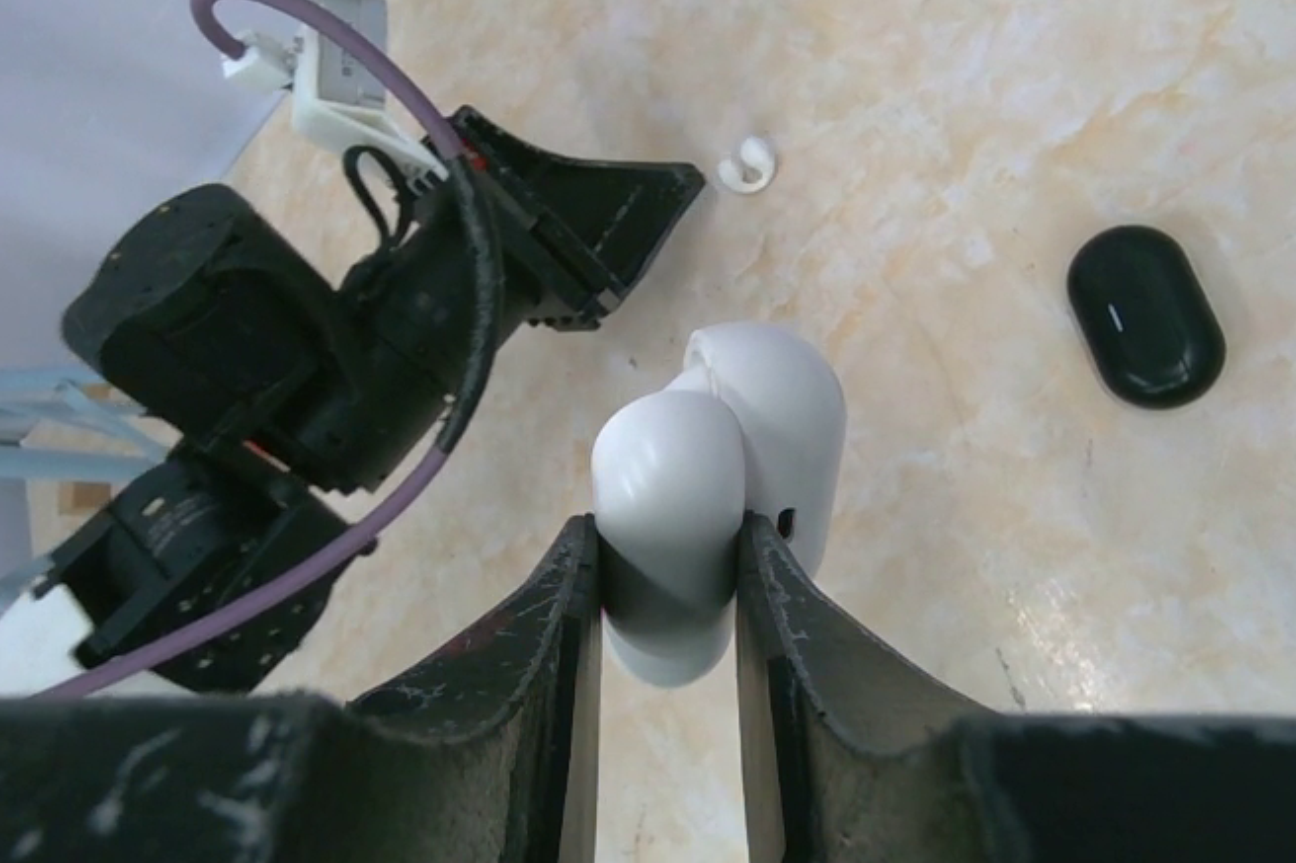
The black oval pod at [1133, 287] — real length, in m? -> Looks like 0.066 metres.
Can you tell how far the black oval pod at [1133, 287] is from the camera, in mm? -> 291 millimetres from the camera.
